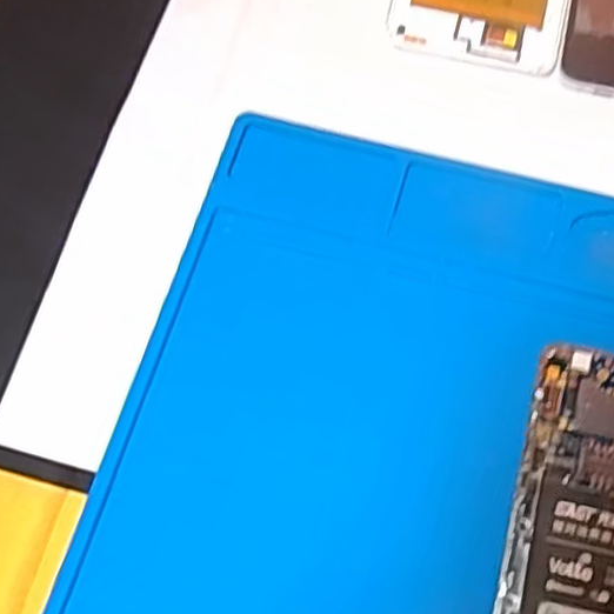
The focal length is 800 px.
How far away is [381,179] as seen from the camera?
30.4cm

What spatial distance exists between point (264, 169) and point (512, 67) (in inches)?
4.22

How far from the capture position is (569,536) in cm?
24.7

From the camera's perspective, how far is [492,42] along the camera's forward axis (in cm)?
31.8

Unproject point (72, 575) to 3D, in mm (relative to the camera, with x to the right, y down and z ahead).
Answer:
(-71, 84, 269)

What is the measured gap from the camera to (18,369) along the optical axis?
29.7 cm

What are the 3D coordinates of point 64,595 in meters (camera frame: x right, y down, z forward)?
(-0.073, 0.089, 0.267)

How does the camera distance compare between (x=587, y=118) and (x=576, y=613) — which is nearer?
(x=576, y=613)

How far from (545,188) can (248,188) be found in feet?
0.366

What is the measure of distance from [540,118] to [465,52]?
0.042m

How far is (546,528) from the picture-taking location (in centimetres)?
24.9

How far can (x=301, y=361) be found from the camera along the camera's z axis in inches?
11.57

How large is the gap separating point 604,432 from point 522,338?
0.150ft

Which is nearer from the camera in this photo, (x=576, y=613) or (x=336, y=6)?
(x=576, y=613)

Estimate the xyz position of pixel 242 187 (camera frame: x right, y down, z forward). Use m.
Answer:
(-0.022, -0.044, 0.309)

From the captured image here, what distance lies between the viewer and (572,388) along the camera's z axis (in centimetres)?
26.0

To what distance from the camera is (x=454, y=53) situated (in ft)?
1.043

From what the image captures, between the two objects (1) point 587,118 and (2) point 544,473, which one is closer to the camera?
(2) point 544,473

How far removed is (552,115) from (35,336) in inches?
8.14

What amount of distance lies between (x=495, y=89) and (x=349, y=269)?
3.71 inches

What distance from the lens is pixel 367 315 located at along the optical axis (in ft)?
0.968
